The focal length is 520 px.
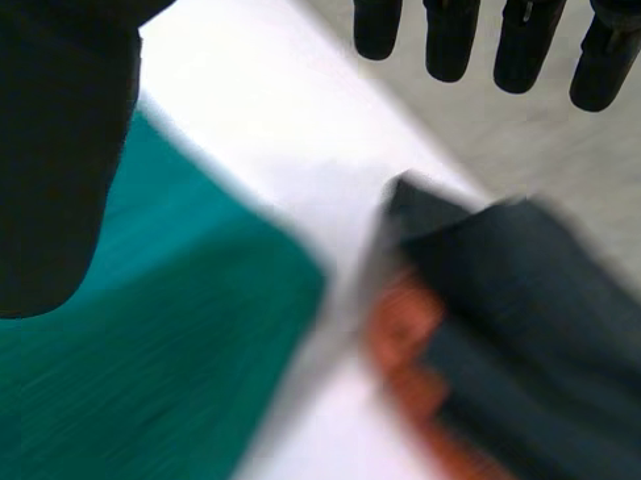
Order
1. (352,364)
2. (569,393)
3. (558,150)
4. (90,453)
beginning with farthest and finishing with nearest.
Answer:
(558,150)
(352,364)
(569,393)
(90,453)

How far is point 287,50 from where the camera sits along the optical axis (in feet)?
1.625

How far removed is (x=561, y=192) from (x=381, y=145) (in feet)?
0.775

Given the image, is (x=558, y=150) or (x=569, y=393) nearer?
(x=569, y=393)

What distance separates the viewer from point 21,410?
164 millimetres

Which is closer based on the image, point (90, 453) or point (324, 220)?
point (90, 453)

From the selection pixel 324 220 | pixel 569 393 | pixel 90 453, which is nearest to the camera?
pixel 90 453

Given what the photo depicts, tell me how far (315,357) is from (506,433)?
97 mm

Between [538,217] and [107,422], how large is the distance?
7.76 inches

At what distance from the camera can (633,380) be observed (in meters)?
0.214

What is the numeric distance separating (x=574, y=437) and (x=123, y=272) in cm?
20.1

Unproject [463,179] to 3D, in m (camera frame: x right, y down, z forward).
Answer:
(0.169, -0.071, 0.605)

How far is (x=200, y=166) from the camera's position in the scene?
11.76 inches

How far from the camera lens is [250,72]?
415mm

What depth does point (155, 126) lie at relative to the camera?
294 mm

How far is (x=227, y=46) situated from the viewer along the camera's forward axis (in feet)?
1.371

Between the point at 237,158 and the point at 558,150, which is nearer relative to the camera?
the point at 237,158

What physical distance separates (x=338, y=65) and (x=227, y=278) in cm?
38.6

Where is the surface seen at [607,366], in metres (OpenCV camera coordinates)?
(0.125, 0.055, 0.216)

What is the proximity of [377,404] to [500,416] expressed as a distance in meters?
0.069

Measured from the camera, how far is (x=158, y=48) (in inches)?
13.82

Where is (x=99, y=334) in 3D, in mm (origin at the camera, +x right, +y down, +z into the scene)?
(-81, 35, 195)

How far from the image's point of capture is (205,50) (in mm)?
392
